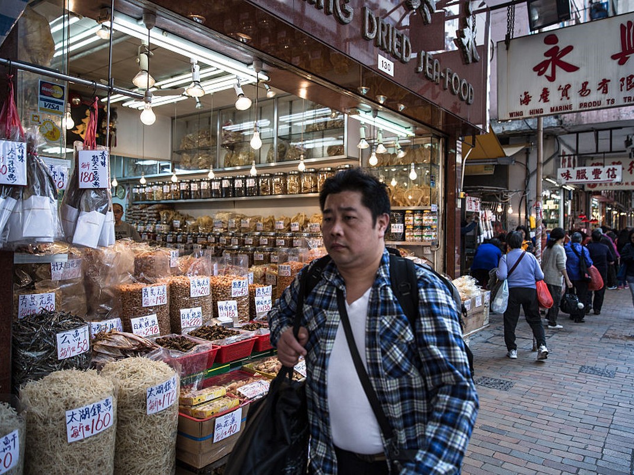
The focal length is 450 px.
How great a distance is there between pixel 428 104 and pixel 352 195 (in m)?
4.25

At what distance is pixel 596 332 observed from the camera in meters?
8.39

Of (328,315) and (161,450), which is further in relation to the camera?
(161,450)

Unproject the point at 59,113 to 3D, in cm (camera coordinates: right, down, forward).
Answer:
(-162, -78, 282)

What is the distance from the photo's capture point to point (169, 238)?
32.8ft

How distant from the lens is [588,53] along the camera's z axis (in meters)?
6.78

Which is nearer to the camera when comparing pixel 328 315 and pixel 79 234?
pixel 328 315

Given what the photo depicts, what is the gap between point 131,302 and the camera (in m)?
3.20

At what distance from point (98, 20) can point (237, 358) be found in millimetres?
2566

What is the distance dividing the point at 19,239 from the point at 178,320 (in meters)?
1.74

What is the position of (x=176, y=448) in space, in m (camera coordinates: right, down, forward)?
(-0.79, 1.20, 2.54)

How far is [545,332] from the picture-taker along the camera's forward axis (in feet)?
27.6

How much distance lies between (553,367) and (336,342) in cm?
573

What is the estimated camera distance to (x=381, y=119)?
6.25 metres

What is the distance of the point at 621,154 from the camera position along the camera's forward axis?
59.1ft

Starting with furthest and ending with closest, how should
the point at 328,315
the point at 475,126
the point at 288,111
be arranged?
the point at 288,111, the point at 475,126, the point at 328,315

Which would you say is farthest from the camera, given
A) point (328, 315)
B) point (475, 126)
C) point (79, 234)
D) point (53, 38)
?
point (475, 126)

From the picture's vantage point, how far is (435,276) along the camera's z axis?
1.60 m

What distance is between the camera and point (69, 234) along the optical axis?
217 cm

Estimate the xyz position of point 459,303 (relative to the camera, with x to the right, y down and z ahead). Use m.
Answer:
(0.53, 0.25, 1.68)

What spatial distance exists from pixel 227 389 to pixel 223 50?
2750mm

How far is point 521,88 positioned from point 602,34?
1271 millimetres

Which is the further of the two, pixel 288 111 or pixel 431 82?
pixel 288 111
